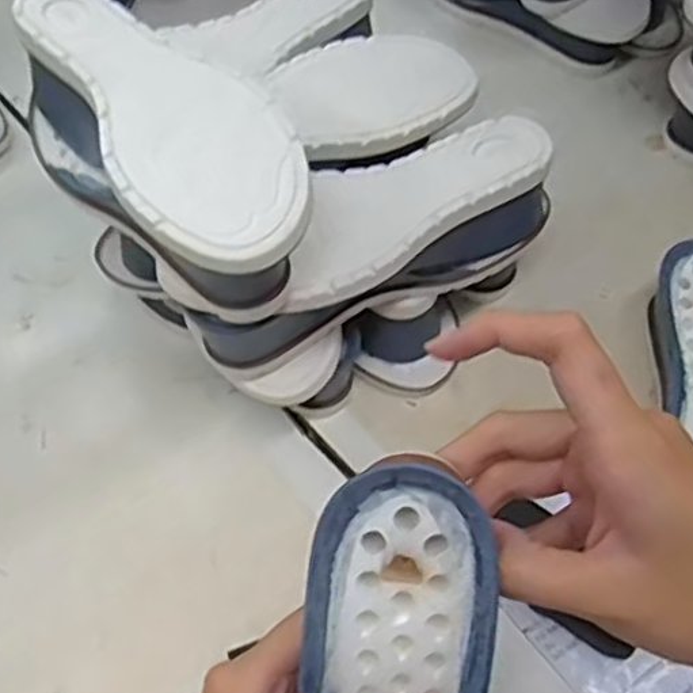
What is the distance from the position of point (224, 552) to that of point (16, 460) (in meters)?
0.152

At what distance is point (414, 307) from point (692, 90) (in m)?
0.294

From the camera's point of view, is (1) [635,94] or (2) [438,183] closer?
(2) [438,183]

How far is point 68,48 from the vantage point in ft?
1.507

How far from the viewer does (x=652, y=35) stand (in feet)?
2.574

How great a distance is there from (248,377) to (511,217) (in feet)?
0.613

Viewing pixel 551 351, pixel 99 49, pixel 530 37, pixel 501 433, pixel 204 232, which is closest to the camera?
pixel 551 351

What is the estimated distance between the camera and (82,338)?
60.4 cm

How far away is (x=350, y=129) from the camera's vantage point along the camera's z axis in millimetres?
526

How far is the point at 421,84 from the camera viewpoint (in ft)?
1.793

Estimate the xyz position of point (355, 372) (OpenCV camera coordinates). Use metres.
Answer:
(0.006, 0.018, 0.569)

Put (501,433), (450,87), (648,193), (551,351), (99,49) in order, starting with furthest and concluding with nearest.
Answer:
(648,193), (450,87), (99,49), (501,433), (551,351)

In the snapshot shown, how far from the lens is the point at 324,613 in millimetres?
276

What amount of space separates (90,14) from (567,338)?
1.123ft

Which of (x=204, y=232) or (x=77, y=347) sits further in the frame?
(x=77, y=347)

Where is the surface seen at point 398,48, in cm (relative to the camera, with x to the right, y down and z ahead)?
(3.3, -19.0, 56.4)

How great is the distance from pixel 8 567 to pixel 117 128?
26.5cm

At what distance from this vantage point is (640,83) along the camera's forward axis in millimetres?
754

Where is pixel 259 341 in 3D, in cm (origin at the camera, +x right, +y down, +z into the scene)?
(-5.1, -0.2, 49.8)

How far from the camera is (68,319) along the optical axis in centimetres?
61.4

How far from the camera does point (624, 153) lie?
708 millimetres

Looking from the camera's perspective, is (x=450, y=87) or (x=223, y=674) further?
(x=450, y=87)

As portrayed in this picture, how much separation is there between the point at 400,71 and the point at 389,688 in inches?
15.51
